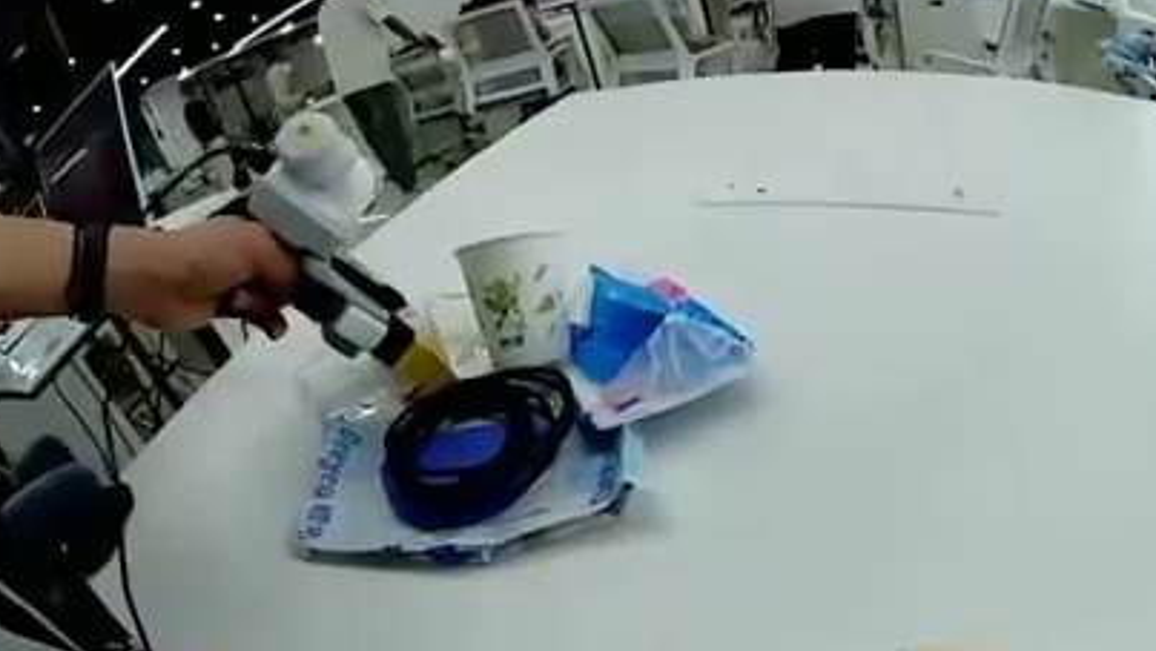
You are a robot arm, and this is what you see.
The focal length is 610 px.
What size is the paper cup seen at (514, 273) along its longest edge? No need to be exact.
3 in
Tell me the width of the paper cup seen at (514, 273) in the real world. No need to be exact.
2 in
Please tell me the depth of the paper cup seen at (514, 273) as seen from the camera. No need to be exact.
14 in
